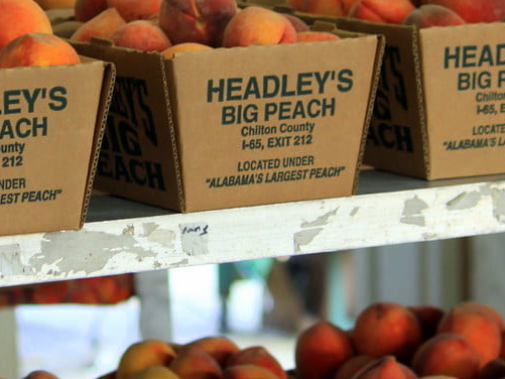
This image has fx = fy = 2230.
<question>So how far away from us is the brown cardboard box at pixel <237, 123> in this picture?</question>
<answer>From the lens, the brown cardboard box at pixel <237, 123> is about 6.2 ft away.</answer>
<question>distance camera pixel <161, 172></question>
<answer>The z-distance from the camera to pixel <161, 172> is 6.2 ft.</answer>
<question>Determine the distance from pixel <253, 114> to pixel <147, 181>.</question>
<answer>The real-world distance between pixel <253, 114> and pixel <147, 181> is approximately 0.4 ft.</answer>
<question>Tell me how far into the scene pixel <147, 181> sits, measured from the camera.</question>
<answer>Pixel <147, 181> is at a depth of 6.3 ft.</answer>
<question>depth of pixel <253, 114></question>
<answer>The distance from the camera to pixel <253, 114> is 6.2 ft.</answer>
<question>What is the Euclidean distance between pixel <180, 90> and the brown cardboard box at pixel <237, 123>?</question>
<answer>The brown cardboard box at pixel <237, 123> lies at a distance from pixel <180, 90> of about 0.2 ft.</answer>
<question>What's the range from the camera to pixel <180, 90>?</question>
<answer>From the lens, pixel <180, 90> is about 6.1 ft away.</answer>
